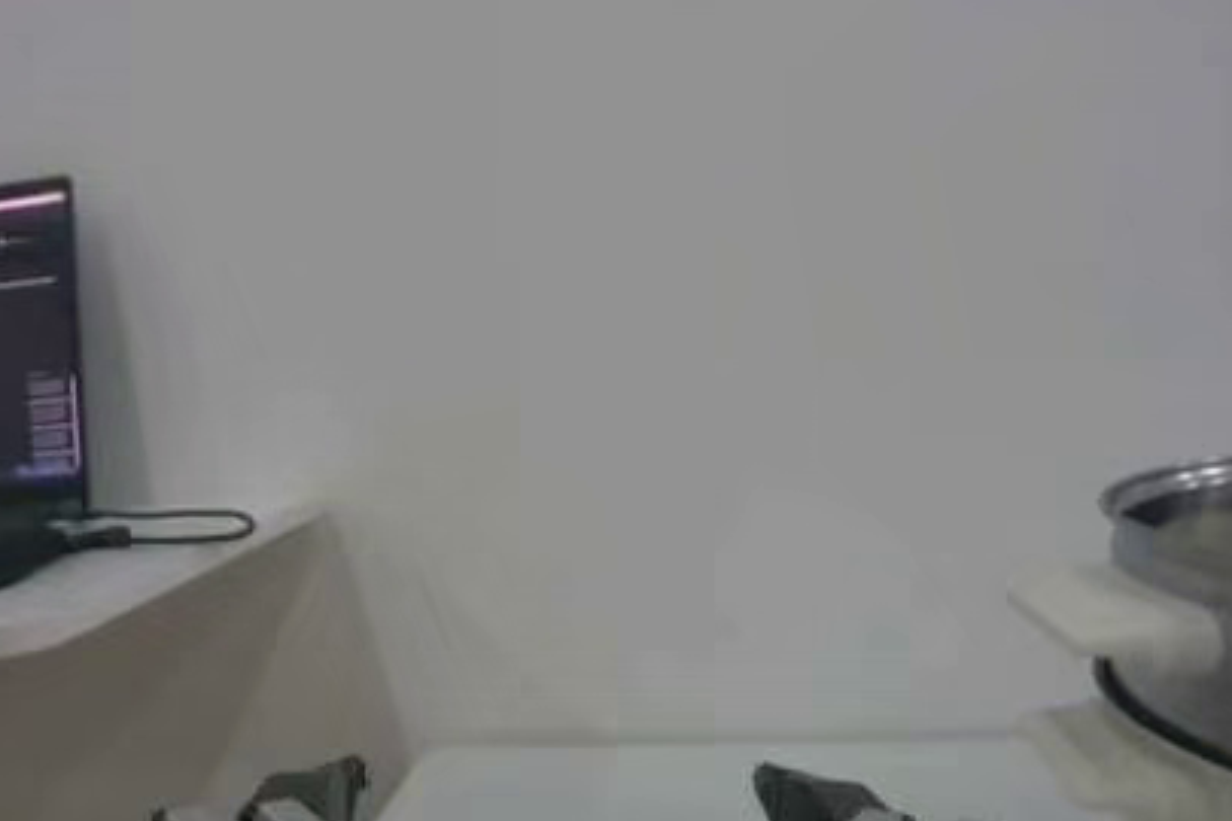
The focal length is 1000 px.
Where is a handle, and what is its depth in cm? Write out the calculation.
Position in the image: (1124, 624)
Edge pixels: (1028, 583), (1215, 663)
Span in pixels = √((1215 − 1028)² + (663 − 583)²) = 203 px
True span ≈ 7.5 cm
Distance = focal length × true span ÷ span in pixels = 1000 × 7.5 ÷ 203 = 36.9 cm
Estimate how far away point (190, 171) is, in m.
0.76
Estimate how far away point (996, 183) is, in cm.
64.7
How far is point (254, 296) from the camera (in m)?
0.76
